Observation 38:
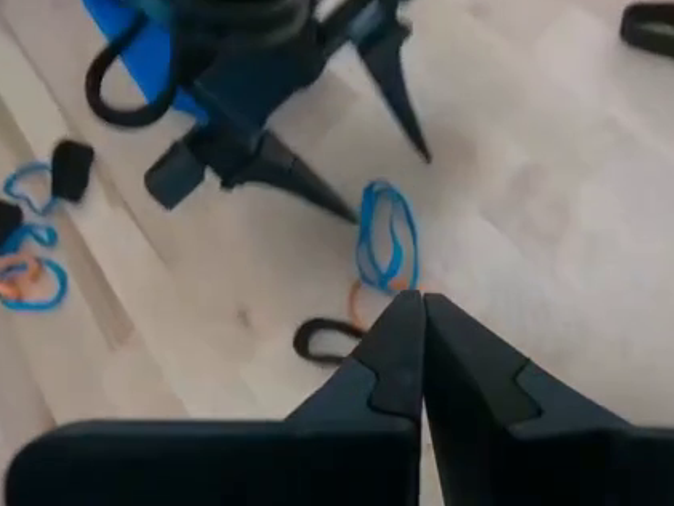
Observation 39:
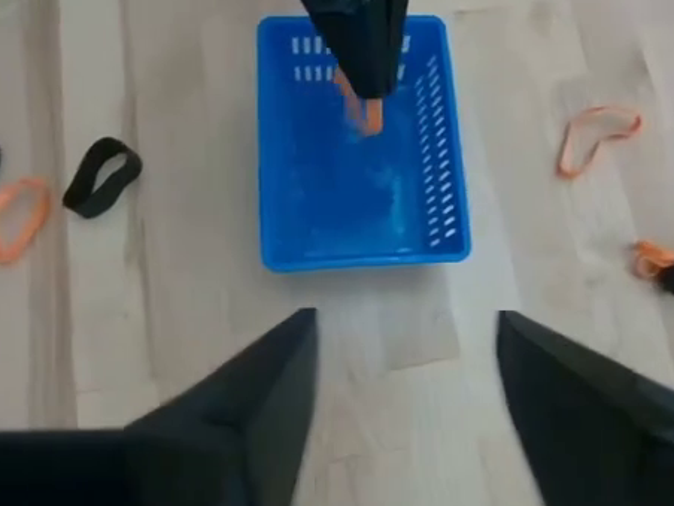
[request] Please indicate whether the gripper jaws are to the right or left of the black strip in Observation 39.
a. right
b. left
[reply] a
